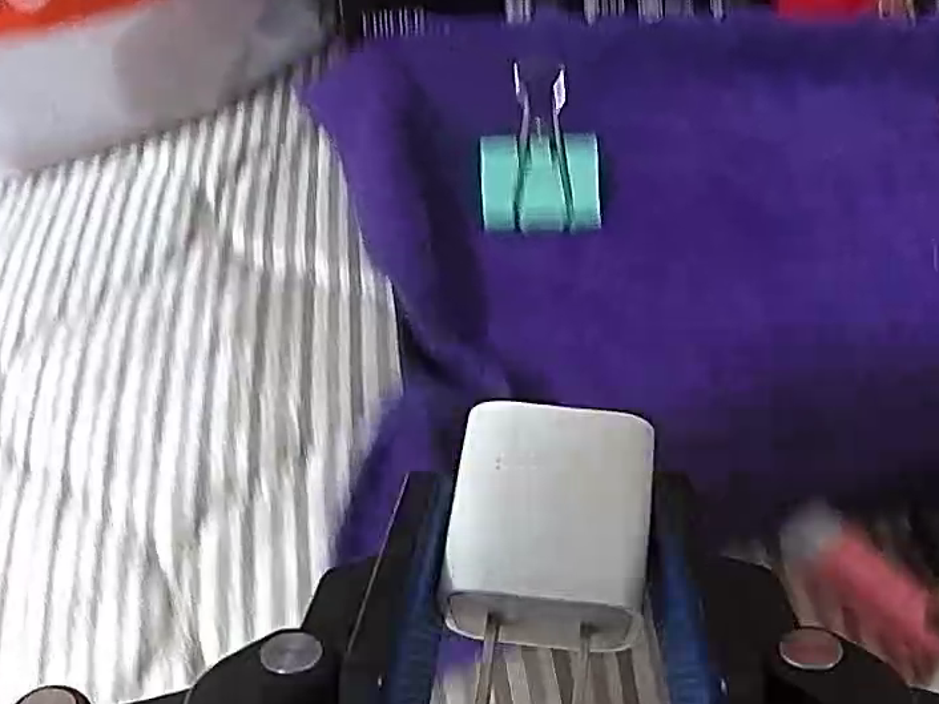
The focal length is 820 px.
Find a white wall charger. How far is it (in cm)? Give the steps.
Position in the image: (555, 490)
Edges: (444, 558), (646, 575)
Apparent span = √((646 − 444)² + (575 − 558)²) = 203 px
Physical span ≈ 2.5 cm
Depth = focal length × physical span ÷ apparent span = 820 × 2.5 ÷ 203 = 10.1 cm
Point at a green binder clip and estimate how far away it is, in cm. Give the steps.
Position in the image: (540, 184)
Edges: (478, 149), (597, 147)
Apparent span = √((597 − 478)² + (149 − 147)²) = 119 px
Physical span ≈ 4.1 cm
Depth = focal length × physical span ÷ apparent span = 820 × 4.1 ÷ 119 = 28.3 cm
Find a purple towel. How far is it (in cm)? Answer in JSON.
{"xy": [842, 309], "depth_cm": 26.5}
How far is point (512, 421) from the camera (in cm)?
10.7
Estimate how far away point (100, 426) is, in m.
0.226
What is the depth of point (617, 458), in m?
0.105
